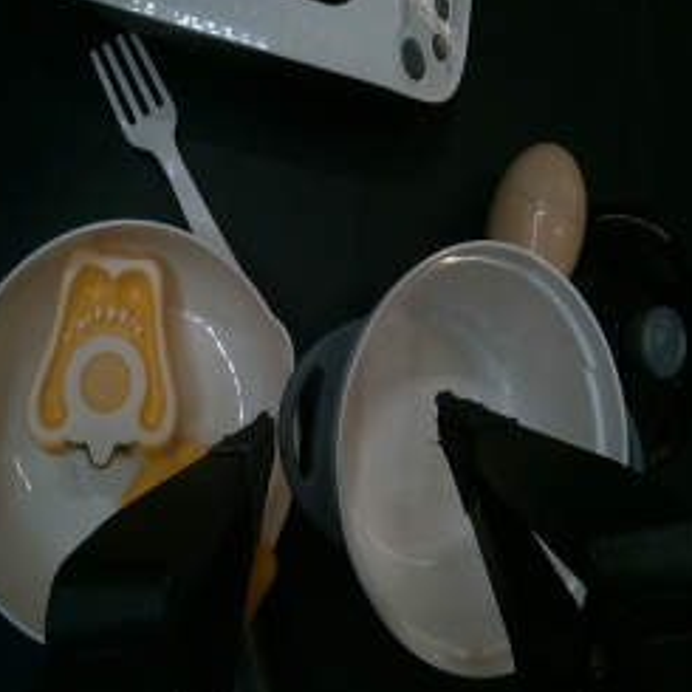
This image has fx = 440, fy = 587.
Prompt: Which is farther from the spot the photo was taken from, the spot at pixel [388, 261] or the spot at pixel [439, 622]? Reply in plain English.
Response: Measured from the camera, the farther of the spot at pixel [388, 261] and the spot at pixel [439, 622] is the spot at pixel [388, 261].

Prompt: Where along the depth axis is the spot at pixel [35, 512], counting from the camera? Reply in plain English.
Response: The spot at pixel [35, 512] has a depth from the camera of 16.7 cm.

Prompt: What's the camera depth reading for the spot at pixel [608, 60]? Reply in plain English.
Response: The spot at pixel [608, 60] is at a depth of 24.3 cm.

